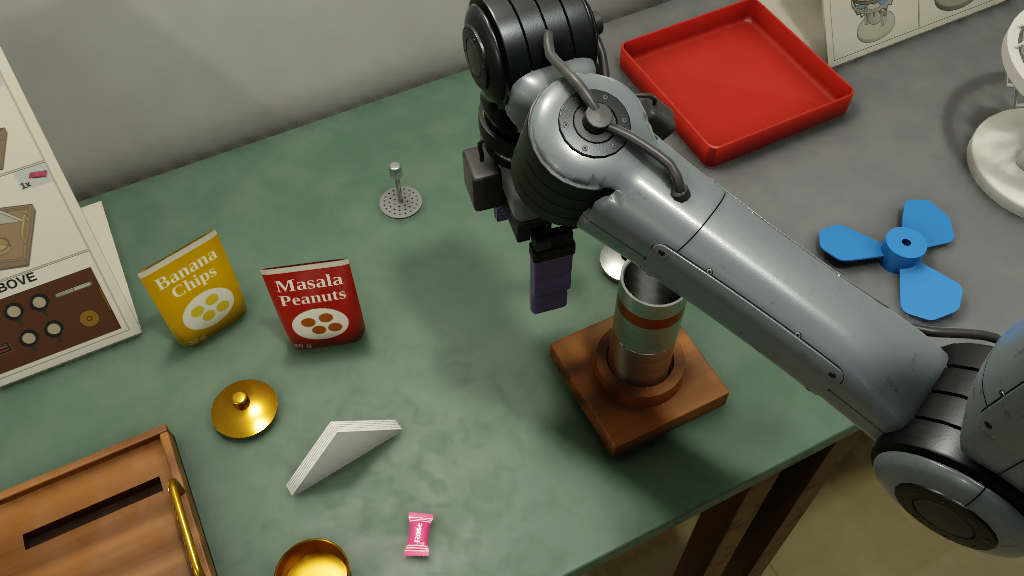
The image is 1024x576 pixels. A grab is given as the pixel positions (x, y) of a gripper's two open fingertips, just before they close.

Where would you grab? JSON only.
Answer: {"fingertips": [[883, 230], [893, 297]]}

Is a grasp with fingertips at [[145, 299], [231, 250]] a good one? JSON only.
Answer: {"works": true}

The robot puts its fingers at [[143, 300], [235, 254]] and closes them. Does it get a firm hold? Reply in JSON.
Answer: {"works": true}

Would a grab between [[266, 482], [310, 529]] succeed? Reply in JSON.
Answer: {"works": false, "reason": "misses"}

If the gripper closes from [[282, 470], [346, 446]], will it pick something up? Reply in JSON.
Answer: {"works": false, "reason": "finger_hits_object"}

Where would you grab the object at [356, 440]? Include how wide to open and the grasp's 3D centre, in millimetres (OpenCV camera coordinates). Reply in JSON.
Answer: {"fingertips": [[324, 489], [353, 402]], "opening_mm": 83, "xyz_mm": [-148, 135, 759]}

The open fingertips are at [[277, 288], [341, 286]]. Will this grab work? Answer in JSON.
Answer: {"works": false, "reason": "too_narrow"}

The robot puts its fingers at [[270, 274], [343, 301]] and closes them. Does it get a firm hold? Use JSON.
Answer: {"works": false, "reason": "slips"}

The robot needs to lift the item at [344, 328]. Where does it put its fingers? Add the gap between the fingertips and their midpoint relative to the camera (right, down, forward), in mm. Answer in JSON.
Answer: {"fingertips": [[260, 295], [361, 277]], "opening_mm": 90, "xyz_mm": [-180, -1, 791]}

